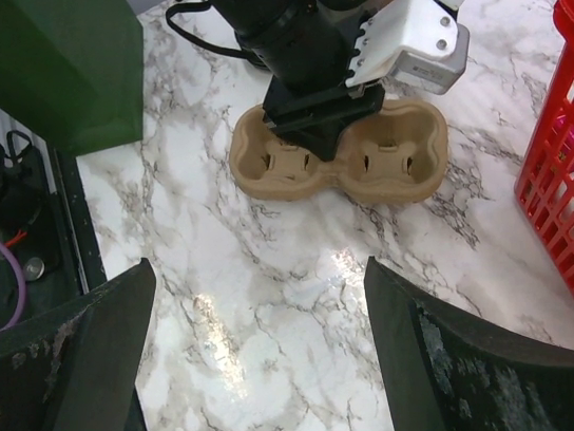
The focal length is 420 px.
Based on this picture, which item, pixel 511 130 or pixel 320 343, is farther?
pixel 511 130

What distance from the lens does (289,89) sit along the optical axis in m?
0.323

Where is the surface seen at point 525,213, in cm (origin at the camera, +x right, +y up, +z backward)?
(23.5, 0.1, -41.1)

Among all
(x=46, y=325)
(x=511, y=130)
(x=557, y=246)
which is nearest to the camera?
(x=46, y=325)

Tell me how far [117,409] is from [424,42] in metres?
0.249

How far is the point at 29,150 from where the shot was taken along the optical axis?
1.862 feet

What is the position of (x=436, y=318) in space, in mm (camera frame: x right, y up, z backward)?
(33, -23, -93)

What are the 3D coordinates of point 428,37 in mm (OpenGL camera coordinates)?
(86, 108, -254)

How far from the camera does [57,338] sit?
0.273 ft

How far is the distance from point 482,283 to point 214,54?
0.449 metres

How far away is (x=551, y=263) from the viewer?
39.9cm

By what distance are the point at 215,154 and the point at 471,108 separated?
305mm

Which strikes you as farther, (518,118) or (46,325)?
(518,118)

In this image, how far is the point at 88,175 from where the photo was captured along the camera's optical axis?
544 mm

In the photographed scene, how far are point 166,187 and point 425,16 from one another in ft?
1.181

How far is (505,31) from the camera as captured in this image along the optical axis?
50.6cm

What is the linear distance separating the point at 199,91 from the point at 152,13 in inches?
7.49

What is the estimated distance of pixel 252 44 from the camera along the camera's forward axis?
0.285 metres

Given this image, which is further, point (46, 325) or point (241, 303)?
point (241, 303)

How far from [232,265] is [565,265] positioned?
0.319m

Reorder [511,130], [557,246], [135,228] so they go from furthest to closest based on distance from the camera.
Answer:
[135,228]
[511,130]
[557,246]

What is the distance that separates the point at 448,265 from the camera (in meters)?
0.416

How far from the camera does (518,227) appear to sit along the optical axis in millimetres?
417
